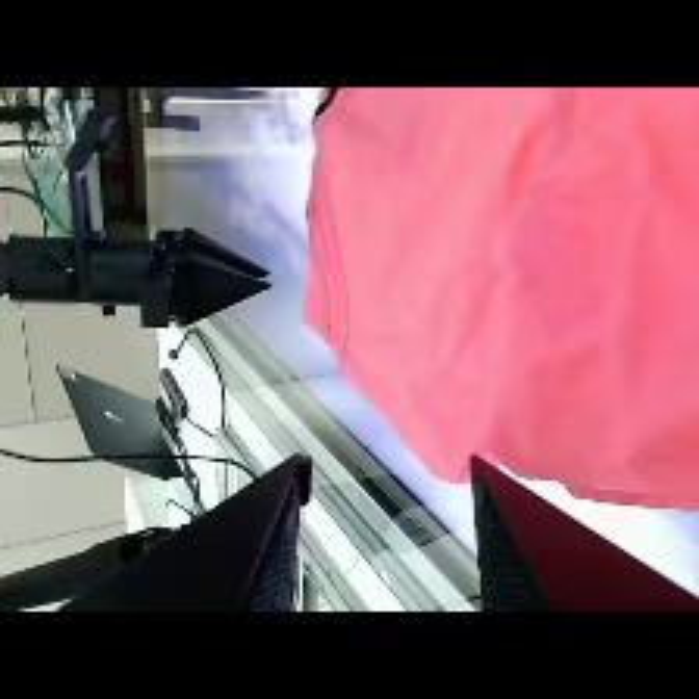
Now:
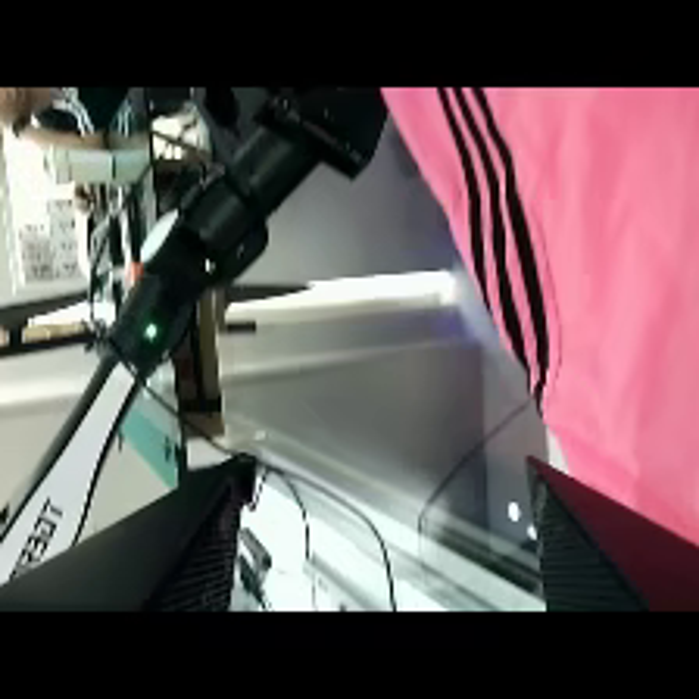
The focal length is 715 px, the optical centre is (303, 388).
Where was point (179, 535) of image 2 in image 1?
on the gripper
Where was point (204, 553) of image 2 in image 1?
on the gripper
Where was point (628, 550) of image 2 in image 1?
on the gripper
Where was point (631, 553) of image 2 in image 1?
on the gripper
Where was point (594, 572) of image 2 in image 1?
on the gripper
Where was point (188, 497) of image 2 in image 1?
on the gripper
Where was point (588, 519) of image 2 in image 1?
on the gripper
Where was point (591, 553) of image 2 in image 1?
on the gripper
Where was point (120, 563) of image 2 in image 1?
on the gripper
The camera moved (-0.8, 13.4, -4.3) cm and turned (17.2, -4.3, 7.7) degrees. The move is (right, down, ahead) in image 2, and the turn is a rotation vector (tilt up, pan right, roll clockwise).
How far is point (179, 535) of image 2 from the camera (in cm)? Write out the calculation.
Same point in image 1: it moves with the camera, so can't triangulate
Depth ≈ 12.4 cm
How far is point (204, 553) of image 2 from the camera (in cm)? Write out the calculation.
Same point in image 1: it moves with the camera, so can't triangulate
Depth ≈ 13.6 cm
